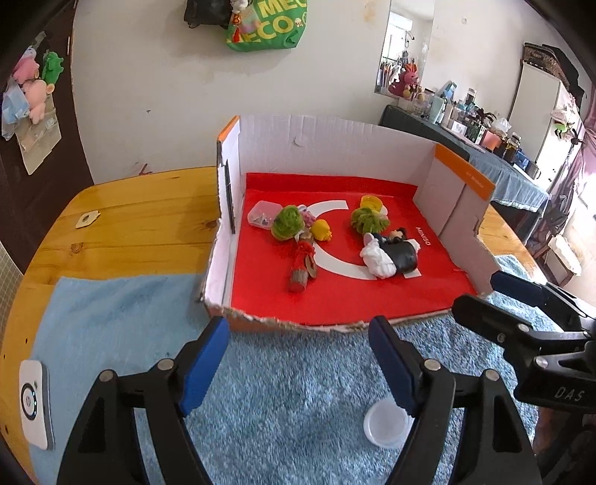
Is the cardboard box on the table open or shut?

Open at the top

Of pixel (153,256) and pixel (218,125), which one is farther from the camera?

pixel (218,125)

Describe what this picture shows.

Black robot grippers reach over a wooden table with a blue towel and a red-lined cardboard box holding small toys, with a mirror and a cluttered dresser in the background.

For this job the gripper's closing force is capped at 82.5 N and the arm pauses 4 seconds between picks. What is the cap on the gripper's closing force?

82.5 N

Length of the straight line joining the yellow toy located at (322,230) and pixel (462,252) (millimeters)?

around 180 millimeters

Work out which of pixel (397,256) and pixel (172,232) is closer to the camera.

pixel (397,256)

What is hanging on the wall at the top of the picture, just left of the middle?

It is a green bag with yellow and white lettering, next to something black.

